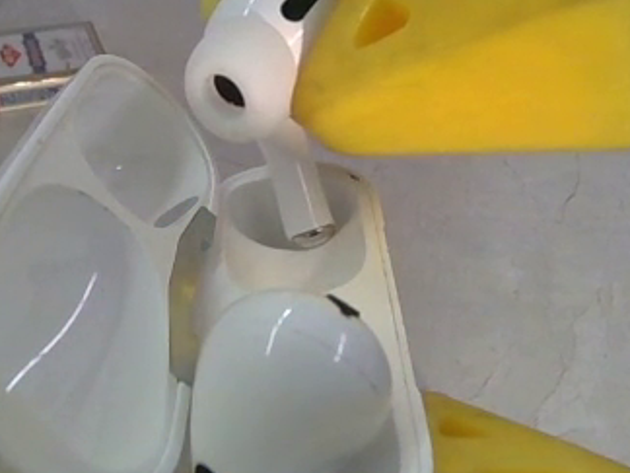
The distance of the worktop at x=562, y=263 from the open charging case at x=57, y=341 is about 377 mm.
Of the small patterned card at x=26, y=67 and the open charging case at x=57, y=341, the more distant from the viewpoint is the small patterned card.
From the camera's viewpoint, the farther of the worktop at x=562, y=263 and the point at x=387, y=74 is the worktop at x=562, y=263.
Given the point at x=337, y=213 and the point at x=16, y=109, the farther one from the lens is the point at x=16, y=109.
